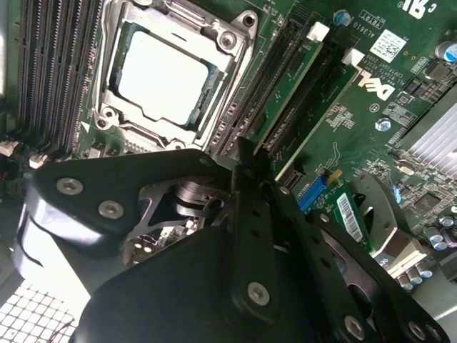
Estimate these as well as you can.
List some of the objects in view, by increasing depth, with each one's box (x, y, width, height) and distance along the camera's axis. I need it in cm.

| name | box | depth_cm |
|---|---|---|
| cylindrical capacitor | [333, 9, 19, 17] | 12.7 |
| black RAM slot | [53, 0, 28, 144] | 14.8 |
| silver heatsink | [401, 86, 56, 92] | 14.9 |
| black RAM slot | [46, 0, 28, 141] | 15.2 |
| green computer motherboard | [0, 0, 457, 232] | 15.2 |
| black RAM slot | [36, 0, 23, 141] | 16.1 |
| black RAM slot | [62, 0, 40, 151] | 16.2 |
| black RAM slot | [17, 0, 14, 127] | 16.9 |
| blue connector | [298, 176, 29, 36] | 17.8 |
| cylindrical capacitor | [441, 227, 16, 21] | 18.6 |
| cylindrical capacitor | [439, 216, 15, 11] | 18.7 |
| cylindrical capacitor | [423, 226, 20, 19] | 18.9 |
| cylindrical capacitor | [432, 242, 16, 9] | 19.1 |
| cylindrical capacitor | [416, 262, 17, 17] | 20.8 |
| cylindrical capacitor | [406, 268, 17, 17] | 21.0 |
| cylindrical capacitor | [397, 274, 16, 17] | 21.5 |

